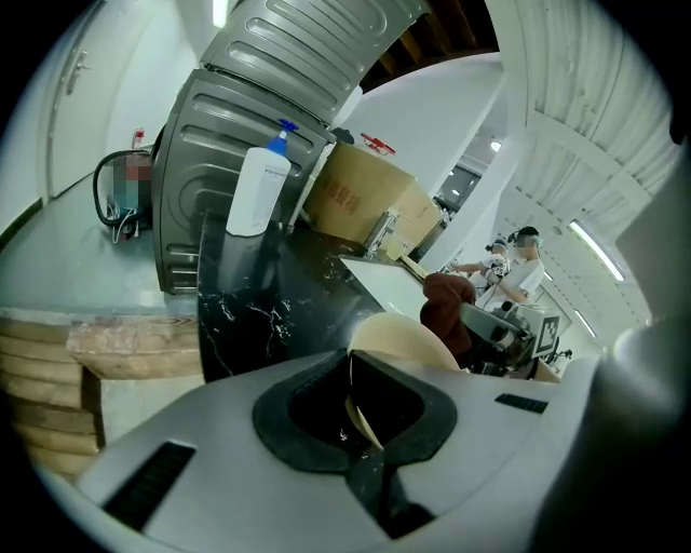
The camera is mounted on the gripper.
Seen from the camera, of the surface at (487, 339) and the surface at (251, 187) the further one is the surface at (251, 187).
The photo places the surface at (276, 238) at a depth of 31.0 centimeters.
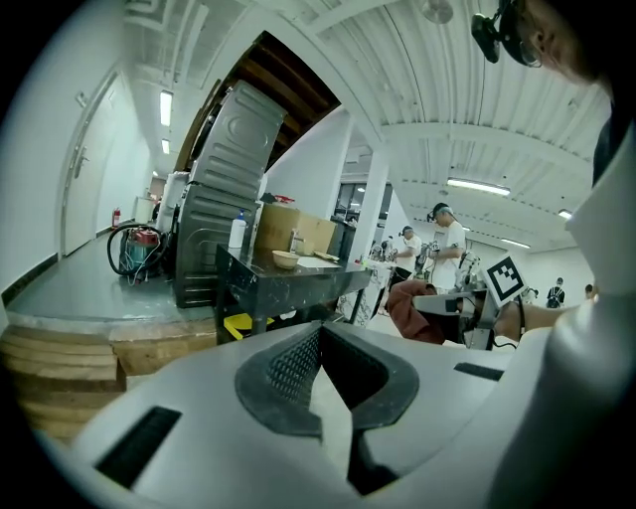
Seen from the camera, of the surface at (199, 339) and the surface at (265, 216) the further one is the surface at (265, 216).
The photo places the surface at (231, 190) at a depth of 91.3 centimeters.
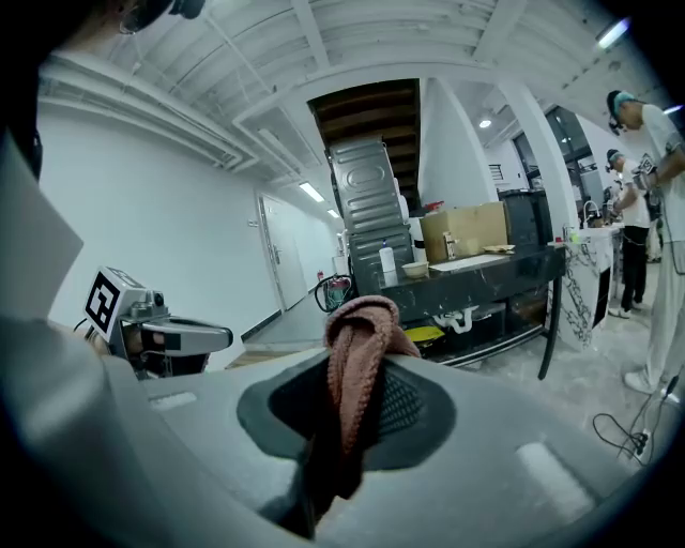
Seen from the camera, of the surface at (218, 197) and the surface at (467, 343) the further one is the surface at (218, 197).
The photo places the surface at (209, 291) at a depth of 138.1 centimeters.
